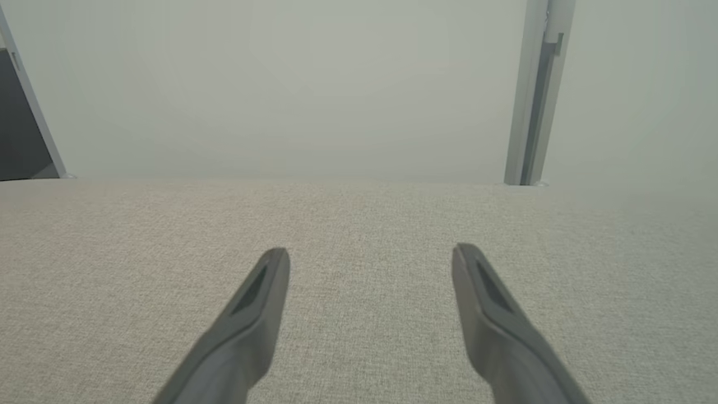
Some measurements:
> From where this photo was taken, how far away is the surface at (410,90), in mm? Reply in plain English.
The surface at (410,90) sits 701 millimetres from the camera.
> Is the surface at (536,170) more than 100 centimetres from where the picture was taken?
Nope.
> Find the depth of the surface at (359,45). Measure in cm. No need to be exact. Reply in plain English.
Measured from the camera, the surface at (359,45) is 68 centimetres away.
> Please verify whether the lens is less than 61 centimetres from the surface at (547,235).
Yep.
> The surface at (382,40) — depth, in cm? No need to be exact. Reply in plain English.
The depth of the surface at (382,40) is 67 centimetres.
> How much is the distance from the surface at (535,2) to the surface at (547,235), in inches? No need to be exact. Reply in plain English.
Between the surface at (535,2) and the surface at (547,235), the distance is 17 inches.
